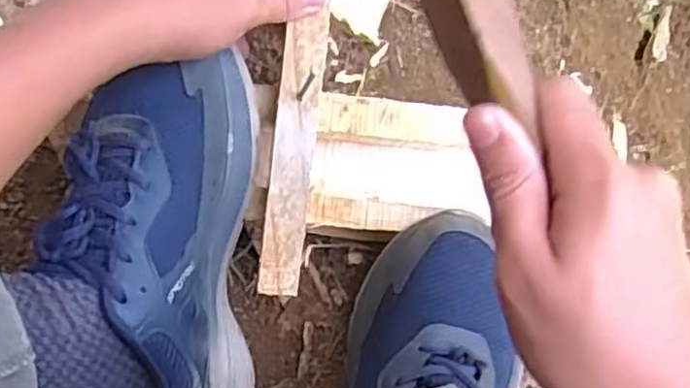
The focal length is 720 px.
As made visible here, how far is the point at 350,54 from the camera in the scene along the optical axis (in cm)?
52.3

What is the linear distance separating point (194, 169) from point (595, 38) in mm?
377

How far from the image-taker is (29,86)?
1.004ft

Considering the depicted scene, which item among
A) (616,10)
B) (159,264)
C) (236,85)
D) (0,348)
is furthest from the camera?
(616,10)

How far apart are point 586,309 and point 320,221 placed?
24.7 centimetres

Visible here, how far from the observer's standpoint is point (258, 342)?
1.592 feet

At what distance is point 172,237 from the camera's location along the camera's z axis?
1.283ft

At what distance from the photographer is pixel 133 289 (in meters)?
0.370

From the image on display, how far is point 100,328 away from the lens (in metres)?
0.362

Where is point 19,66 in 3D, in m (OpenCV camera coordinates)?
(-0.137, -0.054, 0.304)

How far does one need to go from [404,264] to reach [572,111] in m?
0.210

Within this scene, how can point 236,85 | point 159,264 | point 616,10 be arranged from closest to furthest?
point 159,264, point 236,85, point 616,10

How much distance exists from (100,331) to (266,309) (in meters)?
0.144

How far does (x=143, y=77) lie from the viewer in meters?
0.413

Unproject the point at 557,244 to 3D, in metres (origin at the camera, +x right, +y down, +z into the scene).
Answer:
(0.073, 0.017, 0.245)

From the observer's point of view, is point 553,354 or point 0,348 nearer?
point 553,354

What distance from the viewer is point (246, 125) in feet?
1.418

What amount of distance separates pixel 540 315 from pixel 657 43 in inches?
21.23

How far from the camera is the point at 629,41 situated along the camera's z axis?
0.655 m

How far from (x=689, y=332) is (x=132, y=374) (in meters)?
0.272

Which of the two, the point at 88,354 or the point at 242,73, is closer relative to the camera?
the point at 88,354

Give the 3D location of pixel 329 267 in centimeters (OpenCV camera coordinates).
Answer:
(-1.0, 5.1, 49.8)
